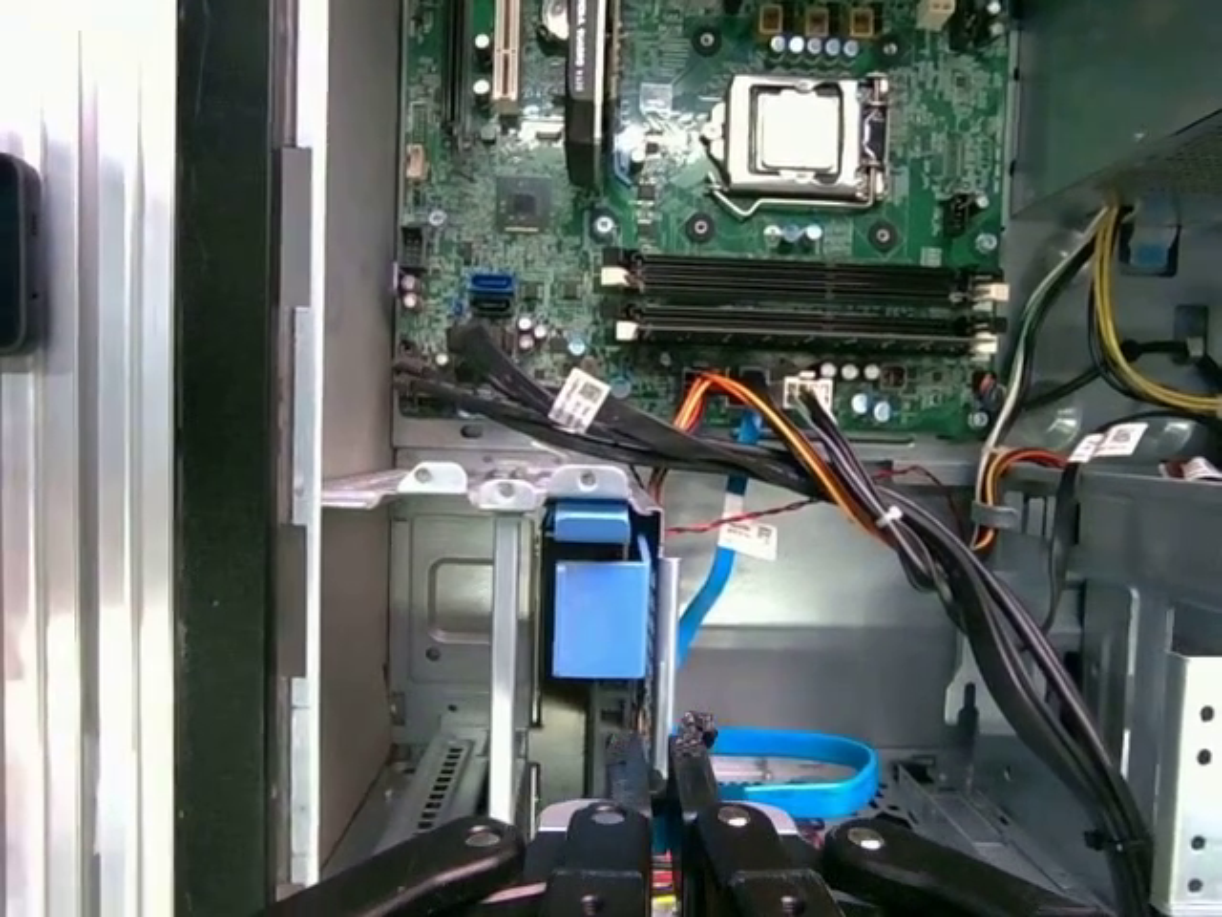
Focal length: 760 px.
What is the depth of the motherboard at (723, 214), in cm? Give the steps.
Physical size ~ 24.3 cm
Edge pixels: (401, 206), (1000, 221)
Apparent size = sqrt((1000 - 401)**2 + (221 - 206)**2) = 599 px
Distance = focal length * physical size / apparent size = 760 * 24.3 / 599 = 30.8 cm
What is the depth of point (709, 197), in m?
0.303
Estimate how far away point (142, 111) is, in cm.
31.2
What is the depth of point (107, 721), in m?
0.324
